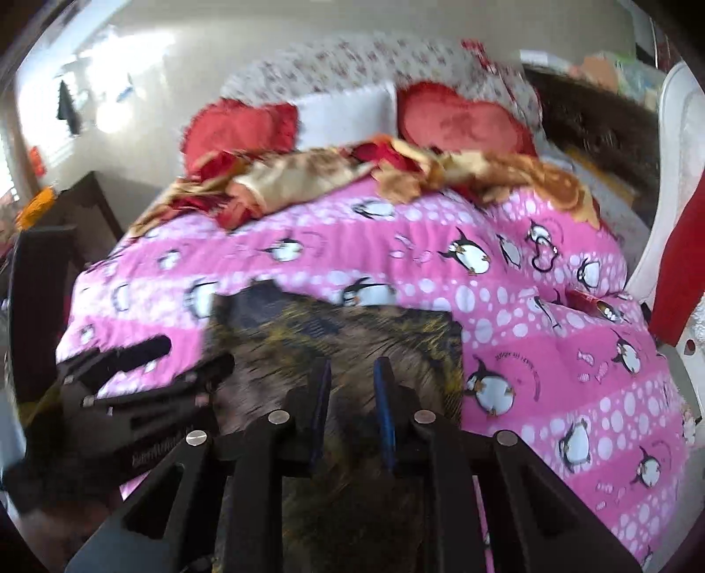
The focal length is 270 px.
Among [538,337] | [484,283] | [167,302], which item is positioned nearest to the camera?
[538,337]

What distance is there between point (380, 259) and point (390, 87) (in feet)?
2.261

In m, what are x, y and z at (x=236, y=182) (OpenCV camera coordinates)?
(-0.175, -0.171, 0.357)

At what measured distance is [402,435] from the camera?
0.237ft

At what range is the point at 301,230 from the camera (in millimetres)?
303

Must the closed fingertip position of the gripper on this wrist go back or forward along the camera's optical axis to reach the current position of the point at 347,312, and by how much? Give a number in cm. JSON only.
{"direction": "forward", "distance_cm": 8.9}

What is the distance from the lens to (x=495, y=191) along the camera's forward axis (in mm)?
394

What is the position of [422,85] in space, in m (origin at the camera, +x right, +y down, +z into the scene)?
(0.215, -0.651, 0.631)

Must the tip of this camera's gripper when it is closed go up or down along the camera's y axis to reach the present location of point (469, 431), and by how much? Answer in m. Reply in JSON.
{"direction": "down", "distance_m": 0.069}

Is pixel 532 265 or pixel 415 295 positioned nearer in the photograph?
pixel 415 295

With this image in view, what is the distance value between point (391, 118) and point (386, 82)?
14.3cm

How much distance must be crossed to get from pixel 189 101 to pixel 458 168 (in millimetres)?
1281

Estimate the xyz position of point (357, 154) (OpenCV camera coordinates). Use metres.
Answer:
(0.008, -0.233, 0.405)

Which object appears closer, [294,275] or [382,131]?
[294,275]

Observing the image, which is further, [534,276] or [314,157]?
[314,157]

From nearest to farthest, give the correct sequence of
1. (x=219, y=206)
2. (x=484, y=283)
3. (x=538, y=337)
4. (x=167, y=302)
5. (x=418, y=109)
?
(x=538, y=337) → (x=484, y=283) → (x=167, y=302) → (x=219, y=206) → (x=418, y=109)

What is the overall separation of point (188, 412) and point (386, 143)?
1.418 ft

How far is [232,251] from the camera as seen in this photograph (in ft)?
0.999

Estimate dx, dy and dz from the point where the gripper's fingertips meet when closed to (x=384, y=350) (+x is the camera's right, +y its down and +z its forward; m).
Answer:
(0.022, 0.004, 0.067)

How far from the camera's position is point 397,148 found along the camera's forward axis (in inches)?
14.49

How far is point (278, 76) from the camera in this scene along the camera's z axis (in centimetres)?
63.6

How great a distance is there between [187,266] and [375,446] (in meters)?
0.301

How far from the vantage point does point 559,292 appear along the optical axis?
0.931ft

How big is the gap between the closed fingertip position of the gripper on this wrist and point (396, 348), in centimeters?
7.3

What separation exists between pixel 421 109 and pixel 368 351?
2.490ft

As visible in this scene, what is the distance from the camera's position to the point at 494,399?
7.37 inches

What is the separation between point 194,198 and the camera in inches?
14.12
